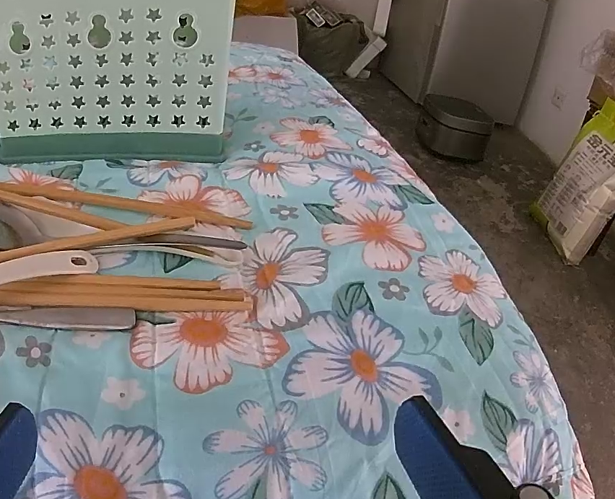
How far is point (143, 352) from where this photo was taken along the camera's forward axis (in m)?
0.189

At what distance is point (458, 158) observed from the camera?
5.420ft

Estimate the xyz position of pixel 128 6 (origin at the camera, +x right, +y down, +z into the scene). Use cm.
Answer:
(-11.0, -16.7, 24.8)

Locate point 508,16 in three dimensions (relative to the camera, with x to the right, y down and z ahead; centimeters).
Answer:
(101.2, -109.8, 175.2)

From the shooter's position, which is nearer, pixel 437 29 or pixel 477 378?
pixel 477 378

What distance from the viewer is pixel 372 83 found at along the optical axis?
2.230m

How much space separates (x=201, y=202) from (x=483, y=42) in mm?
2038

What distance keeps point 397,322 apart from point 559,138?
2.202 meters

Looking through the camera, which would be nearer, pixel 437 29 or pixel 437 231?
pixel 437 231

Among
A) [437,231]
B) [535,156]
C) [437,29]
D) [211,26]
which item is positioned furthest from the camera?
[535,156]

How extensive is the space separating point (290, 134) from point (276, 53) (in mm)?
258

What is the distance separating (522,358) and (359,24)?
2.178 meters

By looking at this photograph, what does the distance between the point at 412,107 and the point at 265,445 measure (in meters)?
2.106

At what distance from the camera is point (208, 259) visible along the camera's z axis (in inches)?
9.59

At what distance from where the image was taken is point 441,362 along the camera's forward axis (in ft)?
0.723

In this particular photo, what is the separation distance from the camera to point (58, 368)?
0.556ft

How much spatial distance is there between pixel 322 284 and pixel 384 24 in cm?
226.3

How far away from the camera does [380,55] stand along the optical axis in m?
2.300

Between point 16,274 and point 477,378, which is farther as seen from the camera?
point 477,378

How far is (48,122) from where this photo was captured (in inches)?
11.27

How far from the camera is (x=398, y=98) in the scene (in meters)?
2.115

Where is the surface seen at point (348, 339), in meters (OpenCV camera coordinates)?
(0.021, 0.045, 0.221)

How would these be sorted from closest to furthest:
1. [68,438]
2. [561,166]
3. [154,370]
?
1. [68,438]
2. [154,370]
3. [561,166]
